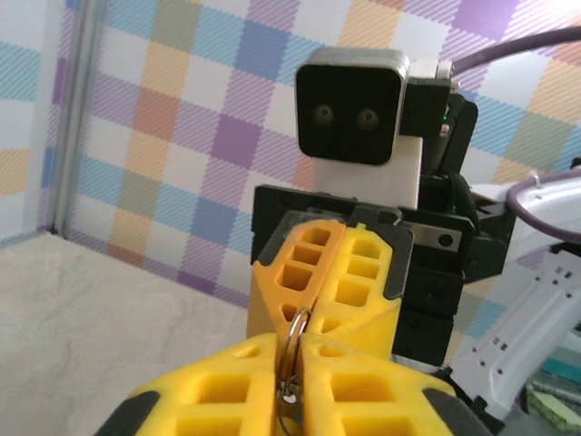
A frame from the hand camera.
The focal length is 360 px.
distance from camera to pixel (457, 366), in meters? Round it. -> Looks like 0.42 m.
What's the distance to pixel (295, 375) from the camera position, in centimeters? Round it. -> About 9 cm from the camera.
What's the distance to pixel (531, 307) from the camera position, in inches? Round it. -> Around 16 in.
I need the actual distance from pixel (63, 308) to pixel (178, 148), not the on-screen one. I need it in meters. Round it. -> Around 0.36 m, point to point.
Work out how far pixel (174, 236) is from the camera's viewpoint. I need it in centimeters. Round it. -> Estimated at 78 cm.
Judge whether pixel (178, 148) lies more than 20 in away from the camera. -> Yes.
